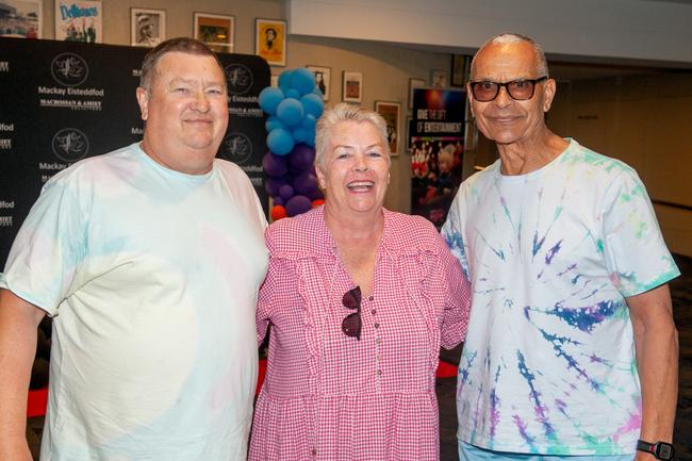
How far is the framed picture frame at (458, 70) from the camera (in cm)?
883.6
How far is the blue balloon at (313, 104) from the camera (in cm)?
530.5
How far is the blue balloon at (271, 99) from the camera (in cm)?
500.4
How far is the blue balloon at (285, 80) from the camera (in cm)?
531.6
